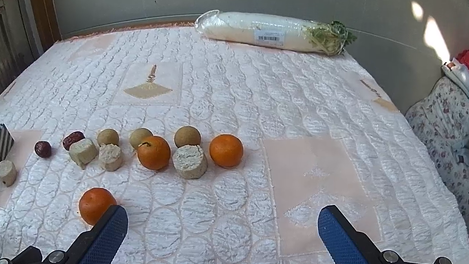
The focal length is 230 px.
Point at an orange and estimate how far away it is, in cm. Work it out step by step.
Position in the image: (226, 149)
Endpoints: (209, 150), (243, 150)
Size in pixels = 243 − 209 = 34 px
True size ≈ 3.2 cm
Depth = focal length × true size ÷ size in pixels = 230 × 3.2 ÷ 34 = 21.6 cm
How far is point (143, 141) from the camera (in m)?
0.210
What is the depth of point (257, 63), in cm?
38.5
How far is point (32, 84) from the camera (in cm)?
36.4
